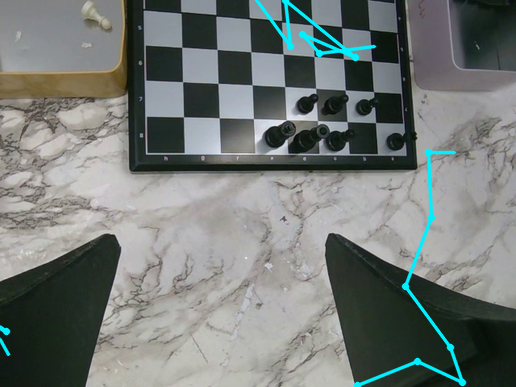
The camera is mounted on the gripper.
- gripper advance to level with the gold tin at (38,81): 0.155m
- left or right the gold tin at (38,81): left
